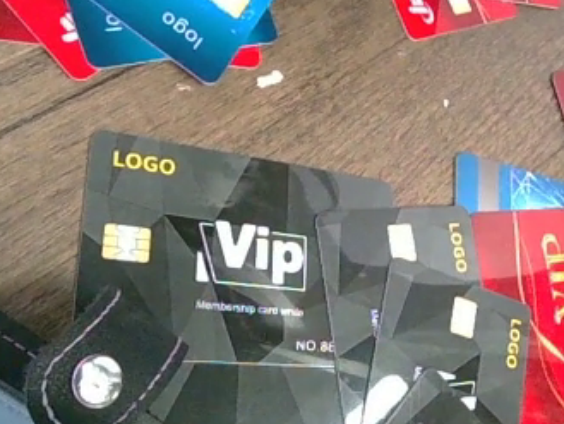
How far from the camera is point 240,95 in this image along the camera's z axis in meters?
0.184

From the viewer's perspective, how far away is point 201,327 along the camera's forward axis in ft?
0.539

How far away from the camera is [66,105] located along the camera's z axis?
0.537ft

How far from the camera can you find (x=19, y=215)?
0.153m

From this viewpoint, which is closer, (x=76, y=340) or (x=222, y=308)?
(x=76, y=340)

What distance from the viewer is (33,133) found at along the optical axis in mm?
159

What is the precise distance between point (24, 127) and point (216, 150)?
0.046m

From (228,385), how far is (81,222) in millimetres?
52

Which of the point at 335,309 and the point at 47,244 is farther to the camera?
the point at 335,309

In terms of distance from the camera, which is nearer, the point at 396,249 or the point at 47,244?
the point at 47,244

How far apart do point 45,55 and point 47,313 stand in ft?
0.200

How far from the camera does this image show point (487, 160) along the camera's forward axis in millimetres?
216

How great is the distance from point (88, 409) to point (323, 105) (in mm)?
108

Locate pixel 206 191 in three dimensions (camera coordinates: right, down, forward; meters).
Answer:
(-0.019, -0.005, 0.173)

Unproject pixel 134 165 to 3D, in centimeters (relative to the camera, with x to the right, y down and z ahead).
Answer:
(-3.6, -1.1, 16.7)

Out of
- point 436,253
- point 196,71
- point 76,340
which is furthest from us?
point 436,253

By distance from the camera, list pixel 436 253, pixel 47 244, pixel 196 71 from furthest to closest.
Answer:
pixel 436 253, pixel 196 71, pixel 47 244

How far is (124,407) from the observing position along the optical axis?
12.7 cm

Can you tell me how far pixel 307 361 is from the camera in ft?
0.569

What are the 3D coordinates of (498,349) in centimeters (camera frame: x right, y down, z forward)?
(6.6, 4.2, 19.9)

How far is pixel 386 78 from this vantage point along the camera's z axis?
0.207 metres

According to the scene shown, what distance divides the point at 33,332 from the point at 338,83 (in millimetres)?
108
